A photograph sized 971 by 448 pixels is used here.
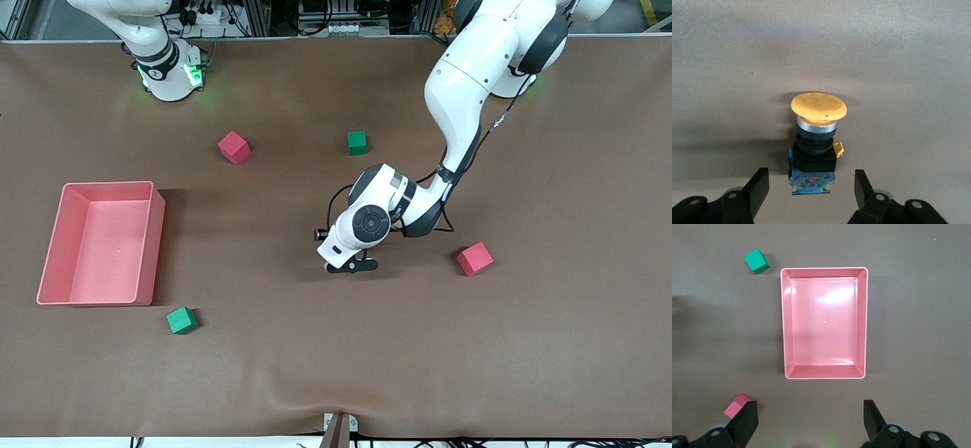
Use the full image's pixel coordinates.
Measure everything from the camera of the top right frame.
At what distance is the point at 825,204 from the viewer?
0.633 ft

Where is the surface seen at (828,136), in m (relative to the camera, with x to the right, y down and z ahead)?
(0.004, 0.016, 0.129)

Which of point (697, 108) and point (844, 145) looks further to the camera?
point (844, 145)

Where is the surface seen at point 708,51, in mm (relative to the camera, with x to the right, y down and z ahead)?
(-75, -41, 117)

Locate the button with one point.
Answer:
[814, 149]

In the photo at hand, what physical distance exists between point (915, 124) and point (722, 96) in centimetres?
16.6

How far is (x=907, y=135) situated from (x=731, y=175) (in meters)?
0.167

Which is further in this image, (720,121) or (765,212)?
(765,212)

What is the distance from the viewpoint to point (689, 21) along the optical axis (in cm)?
10.9

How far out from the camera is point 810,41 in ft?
0.410

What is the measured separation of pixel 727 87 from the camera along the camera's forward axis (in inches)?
5.03

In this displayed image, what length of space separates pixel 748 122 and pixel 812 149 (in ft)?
0.182

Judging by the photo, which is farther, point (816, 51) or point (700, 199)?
point (816, 51)

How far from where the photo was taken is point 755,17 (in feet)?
0.373

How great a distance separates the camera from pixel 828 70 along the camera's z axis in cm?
13.5

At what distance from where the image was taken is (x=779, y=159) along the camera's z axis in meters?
0.160

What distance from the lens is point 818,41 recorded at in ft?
0.413

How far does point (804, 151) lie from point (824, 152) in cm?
1.4
